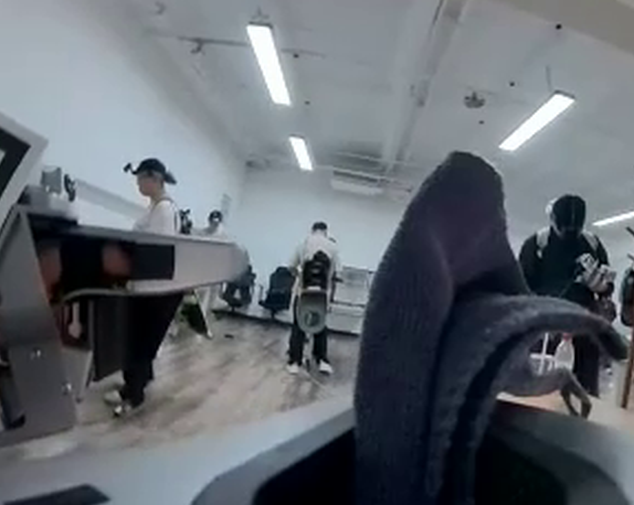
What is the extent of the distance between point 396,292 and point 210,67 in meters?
4.706

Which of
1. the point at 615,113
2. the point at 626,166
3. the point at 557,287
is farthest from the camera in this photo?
the point at 626,166

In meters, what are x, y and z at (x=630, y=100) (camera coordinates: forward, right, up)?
(2.533, 3.527, 1.805)

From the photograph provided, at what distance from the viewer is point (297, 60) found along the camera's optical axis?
359.1 centimetres

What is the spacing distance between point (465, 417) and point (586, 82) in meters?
4.282

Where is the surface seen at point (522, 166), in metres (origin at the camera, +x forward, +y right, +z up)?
(4.827, 3.428, 1.481)

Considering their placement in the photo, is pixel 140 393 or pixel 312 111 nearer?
pixel 140 393

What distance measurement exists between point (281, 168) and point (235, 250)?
245.06 inches

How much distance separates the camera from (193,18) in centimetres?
312.1

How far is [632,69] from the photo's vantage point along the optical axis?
2.144 m

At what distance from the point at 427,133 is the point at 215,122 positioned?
10.880ft

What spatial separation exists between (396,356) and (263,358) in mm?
4052

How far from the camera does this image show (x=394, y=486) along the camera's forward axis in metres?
0.067

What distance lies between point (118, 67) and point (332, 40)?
7.373 feet

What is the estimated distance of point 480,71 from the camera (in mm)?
3111

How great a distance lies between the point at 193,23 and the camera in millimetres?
3189

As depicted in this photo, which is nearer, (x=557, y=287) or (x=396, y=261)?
(x=396, y=261)

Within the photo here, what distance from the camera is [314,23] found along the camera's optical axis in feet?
9.693

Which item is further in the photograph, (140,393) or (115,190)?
(115,190)

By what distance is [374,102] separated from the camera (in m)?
4.070

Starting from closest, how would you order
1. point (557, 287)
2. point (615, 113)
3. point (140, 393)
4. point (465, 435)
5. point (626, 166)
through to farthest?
point (465, 435)
point (557, 287)
point (140, 393)
point (615, 113)
point (626, 166)

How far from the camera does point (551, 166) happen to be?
177.90 inches

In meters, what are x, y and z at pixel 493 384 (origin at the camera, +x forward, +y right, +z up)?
(0.071, 0.041, -0.033)
